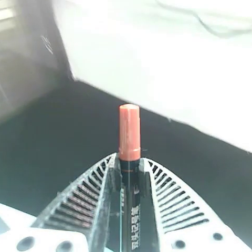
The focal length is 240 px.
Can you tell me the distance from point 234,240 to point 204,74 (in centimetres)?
40.0

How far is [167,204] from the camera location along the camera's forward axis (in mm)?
94

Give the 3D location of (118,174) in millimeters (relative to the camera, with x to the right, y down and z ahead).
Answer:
(-4, 25, 125)

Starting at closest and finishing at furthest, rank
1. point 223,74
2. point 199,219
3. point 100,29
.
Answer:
1. point 199,219
2. point 223,74
3. point 100,29

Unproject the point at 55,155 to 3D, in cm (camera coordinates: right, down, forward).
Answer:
(-16.3, 6.8, 56.4)

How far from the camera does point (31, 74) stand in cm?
63.5

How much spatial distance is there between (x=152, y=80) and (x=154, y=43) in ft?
0.33

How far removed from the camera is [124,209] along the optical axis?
13.4cm

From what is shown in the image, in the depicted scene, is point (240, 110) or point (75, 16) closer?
point (240, 110)

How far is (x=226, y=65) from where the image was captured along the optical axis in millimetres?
389

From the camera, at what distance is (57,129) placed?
25.07 inches

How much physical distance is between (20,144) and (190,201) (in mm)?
595

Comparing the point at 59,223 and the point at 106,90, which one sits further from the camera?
the point at 106,90

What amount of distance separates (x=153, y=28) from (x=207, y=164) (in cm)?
28.8

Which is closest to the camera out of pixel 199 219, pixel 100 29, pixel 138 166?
pixel 199 219

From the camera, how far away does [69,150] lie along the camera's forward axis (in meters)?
0.57

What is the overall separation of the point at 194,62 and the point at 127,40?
6.72 inches

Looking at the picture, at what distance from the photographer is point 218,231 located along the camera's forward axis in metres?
0.08

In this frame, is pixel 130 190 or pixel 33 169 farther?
pixel 33 169

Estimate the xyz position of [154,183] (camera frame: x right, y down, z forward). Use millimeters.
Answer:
(13, 25, 105)

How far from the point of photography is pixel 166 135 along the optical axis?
0.56 meters

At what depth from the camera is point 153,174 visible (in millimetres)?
111

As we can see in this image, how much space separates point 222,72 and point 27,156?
0.46 metres
